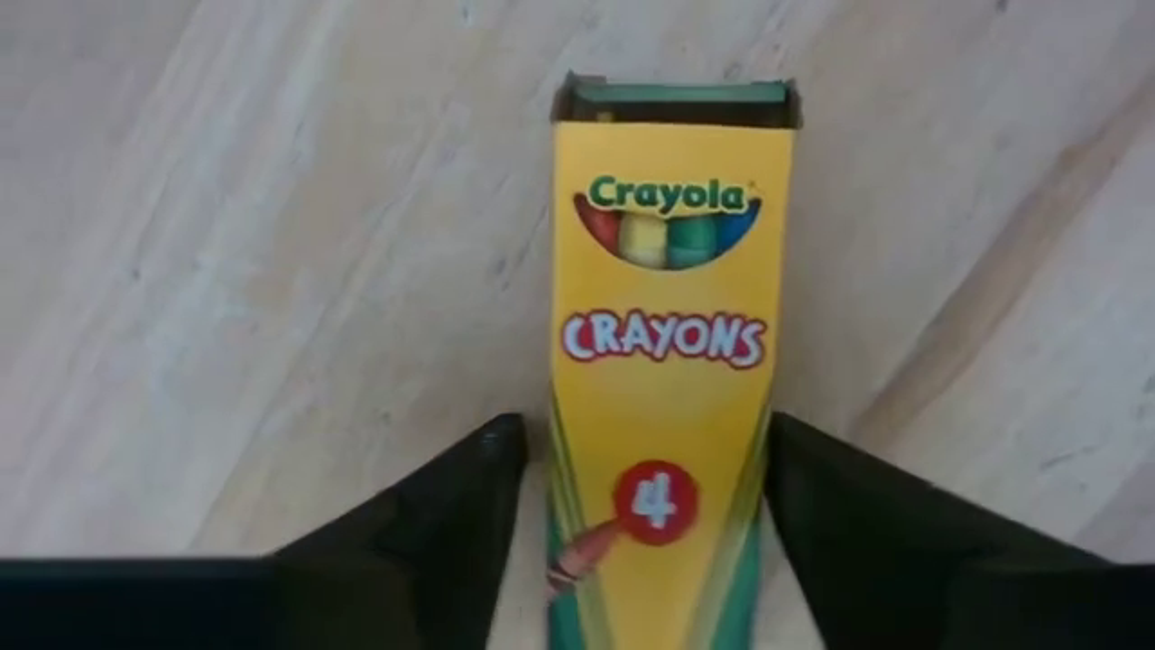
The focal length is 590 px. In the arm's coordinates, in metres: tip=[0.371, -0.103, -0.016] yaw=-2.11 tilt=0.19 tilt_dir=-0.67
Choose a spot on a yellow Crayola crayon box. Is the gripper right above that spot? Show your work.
Yellow Crayola crayon box: at (665, 325)
Where the gripper would land: (636, 432)
Offset right in the image ≈ 0.002 m
Offset up in the image ≈ 0.023 m
Image right, in the arm's axes = (cos(yaw), sin(yaw)) = (cos(-2.11), sin(-2.11)) = (-0.513, -0.858)
Image up, in the arm's axes = (-sin(yaw), cos(yaw)) = (0.858, -0.513)
Move = offset right × image right + offset up × image up = 0.002 × (-0.513, -0.858) + 0.023 × (0.858, -0.513) = (0.019, -0.014) m
Target = tip + move = (0.371, -0.103) + (0.019, -0.014) = (0.390, -0.117) m
Distance to move = √(0.019² + (-0.014)²) = 0.024 m
Lined up (within 0.02 m)? 0.024 ≥ 0.02, so no
